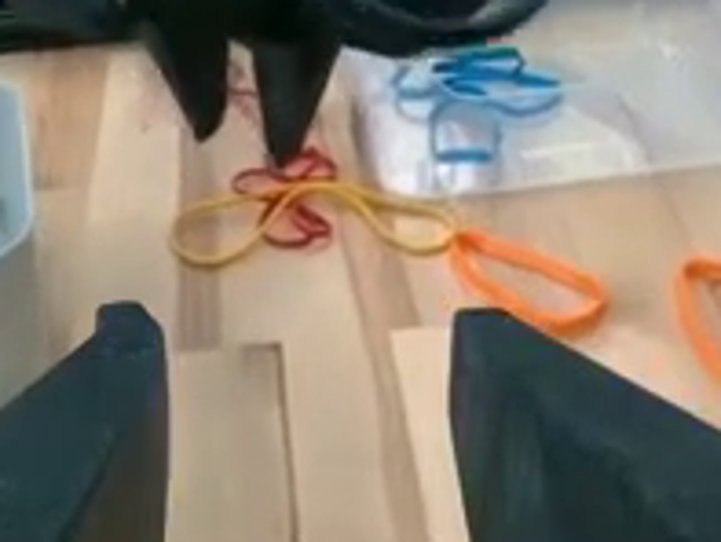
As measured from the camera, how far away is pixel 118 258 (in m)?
0.534

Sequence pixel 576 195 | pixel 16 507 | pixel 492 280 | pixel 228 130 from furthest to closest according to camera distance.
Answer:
pixel 228 130 → pixel 576 195 → pixel 492 280 → pixel 16 507

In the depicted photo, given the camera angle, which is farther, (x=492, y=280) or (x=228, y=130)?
(x=228, y=130)

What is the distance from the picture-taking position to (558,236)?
0.534 meters

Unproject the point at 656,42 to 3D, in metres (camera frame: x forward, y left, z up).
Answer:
(0.660, -0.159, 0.126)

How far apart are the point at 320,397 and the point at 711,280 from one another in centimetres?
17.0

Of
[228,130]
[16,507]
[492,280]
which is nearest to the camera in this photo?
[16,507]

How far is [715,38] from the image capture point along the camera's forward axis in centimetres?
63.7

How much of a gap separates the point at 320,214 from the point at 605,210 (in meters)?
0.127

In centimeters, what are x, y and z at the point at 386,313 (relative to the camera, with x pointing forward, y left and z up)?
(49.9, -0.9, -1.6)

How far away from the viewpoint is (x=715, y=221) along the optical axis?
1.770 feet

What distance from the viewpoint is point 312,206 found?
558mm

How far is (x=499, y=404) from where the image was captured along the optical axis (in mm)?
94

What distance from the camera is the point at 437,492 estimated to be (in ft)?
1.402

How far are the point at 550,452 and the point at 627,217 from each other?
47.1 centimetres

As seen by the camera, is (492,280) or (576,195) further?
(576,195)

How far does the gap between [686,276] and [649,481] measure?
1.467ft

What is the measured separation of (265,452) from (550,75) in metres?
0.287

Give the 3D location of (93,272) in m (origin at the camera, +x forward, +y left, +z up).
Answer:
(0.528, 0.121, -0.001)

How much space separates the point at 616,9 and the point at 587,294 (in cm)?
25.3

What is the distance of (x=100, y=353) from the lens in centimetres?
9.4

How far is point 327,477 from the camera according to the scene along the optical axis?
17.09 inches

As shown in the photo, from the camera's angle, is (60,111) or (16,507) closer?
(16,507)
